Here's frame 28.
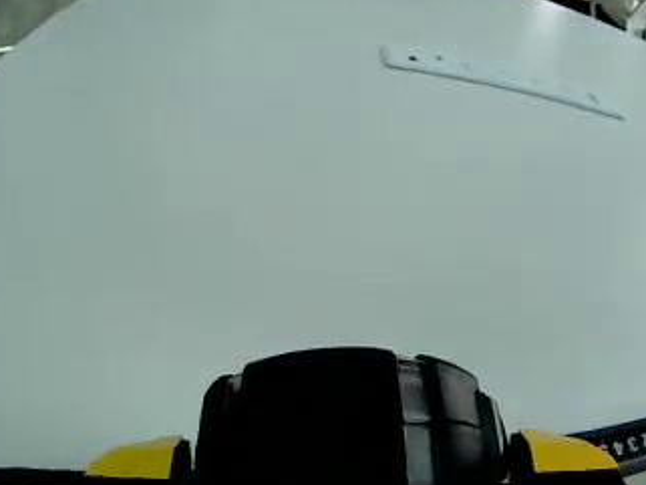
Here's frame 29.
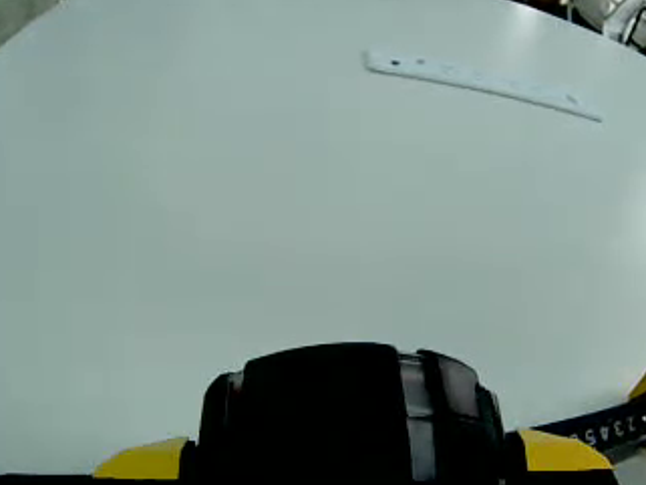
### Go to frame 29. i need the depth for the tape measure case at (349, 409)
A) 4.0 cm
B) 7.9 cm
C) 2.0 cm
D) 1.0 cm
B

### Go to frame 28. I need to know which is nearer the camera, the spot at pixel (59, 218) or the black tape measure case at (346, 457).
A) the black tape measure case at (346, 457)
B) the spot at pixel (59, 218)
A

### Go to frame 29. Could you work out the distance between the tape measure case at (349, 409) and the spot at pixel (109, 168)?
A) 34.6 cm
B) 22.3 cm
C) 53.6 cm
B

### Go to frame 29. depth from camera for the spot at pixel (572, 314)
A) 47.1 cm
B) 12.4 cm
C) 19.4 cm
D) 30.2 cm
C

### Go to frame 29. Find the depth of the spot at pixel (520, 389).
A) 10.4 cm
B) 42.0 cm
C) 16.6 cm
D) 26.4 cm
C

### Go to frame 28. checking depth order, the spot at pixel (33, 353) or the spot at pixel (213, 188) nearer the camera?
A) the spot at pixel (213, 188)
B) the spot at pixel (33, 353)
B

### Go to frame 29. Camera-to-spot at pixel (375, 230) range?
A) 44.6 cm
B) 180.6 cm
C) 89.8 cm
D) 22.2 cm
D

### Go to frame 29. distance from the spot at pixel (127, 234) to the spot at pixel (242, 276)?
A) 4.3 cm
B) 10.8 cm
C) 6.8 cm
C

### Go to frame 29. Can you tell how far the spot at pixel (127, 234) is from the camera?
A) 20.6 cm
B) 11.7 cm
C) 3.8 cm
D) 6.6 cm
A

